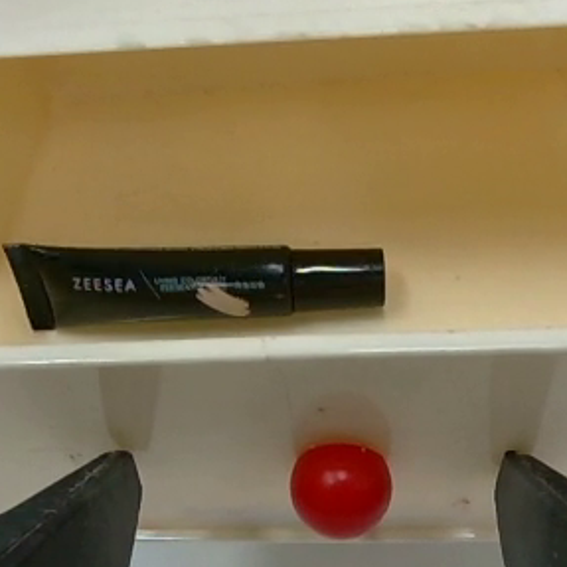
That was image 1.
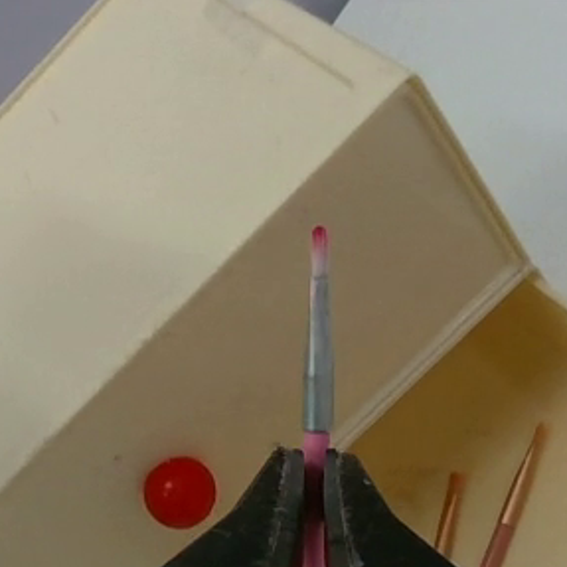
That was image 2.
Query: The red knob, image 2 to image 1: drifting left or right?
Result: Right
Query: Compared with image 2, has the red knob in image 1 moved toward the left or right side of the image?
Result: Right
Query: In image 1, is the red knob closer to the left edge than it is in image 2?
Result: No
